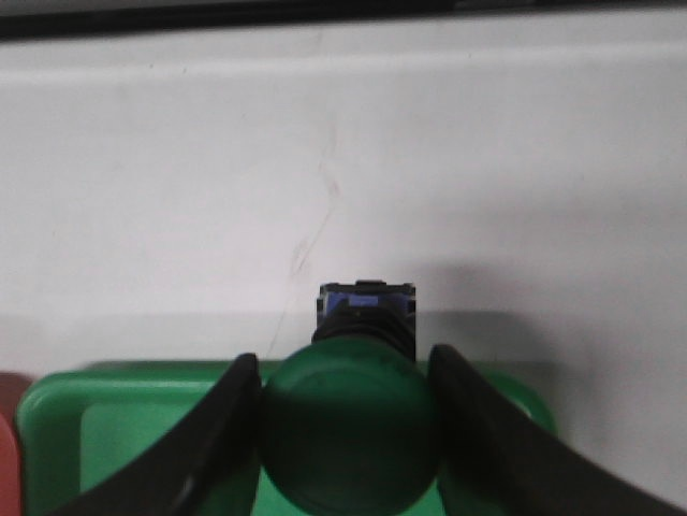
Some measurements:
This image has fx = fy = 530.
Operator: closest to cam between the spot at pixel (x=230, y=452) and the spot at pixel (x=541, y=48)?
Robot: The spot at pixel (x=230, y=452).
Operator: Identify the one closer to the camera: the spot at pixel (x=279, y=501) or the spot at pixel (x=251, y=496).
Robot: The spot at pixel (x=251, y=496).
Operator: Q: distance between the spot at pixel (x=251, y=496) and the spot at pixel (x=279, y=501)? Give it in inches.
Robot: Approx. 7.1 in.
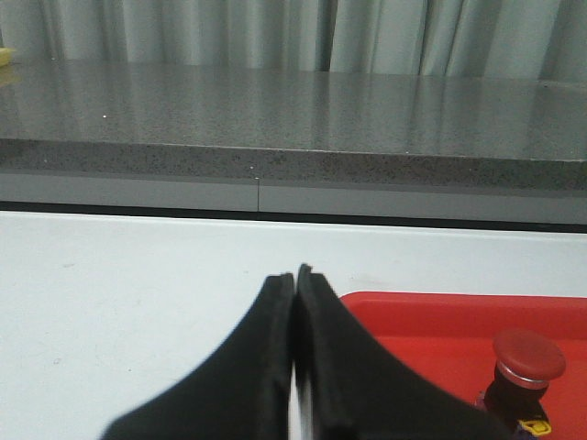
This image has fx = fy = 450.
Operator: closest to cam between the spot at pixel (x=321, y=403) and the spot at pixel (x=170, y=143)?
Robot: The spot at pixel (x=321, y=403).
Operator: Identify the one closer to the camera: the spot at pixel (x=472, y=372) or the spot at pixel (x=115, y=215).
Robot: The spot at pixel (x=472, y=372).
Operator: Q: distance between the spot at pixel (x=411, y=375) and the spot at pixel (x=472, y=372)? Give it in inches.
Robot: Approx. 12.8 in.
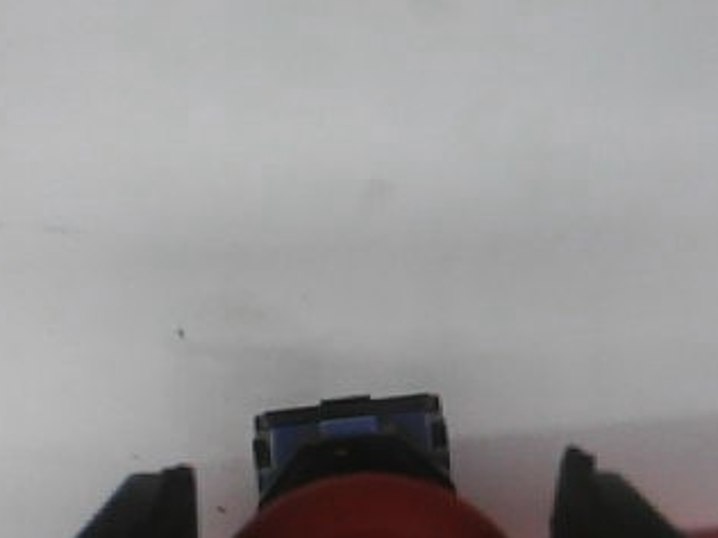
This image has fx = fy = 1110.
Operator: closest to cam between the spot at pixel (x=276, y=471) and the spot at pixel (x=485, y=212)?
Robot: The spot at pixel (x=276, y=471).
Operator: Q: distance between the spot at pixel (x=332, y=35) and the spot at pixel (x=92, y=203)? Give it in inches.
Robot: Approx. 3.0 in.
